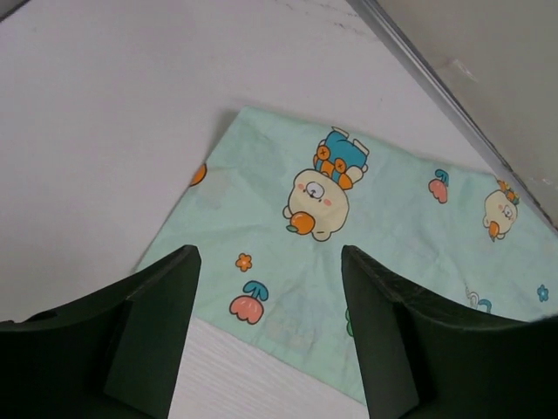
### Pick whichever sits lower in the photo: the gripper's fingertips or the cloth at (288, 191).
The gripper's fingertips

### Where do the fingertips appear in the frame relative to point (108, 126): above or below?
Below

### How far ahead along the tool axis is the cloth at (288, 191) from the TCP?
0.150 metres

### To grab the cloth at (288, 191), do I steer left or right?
Right

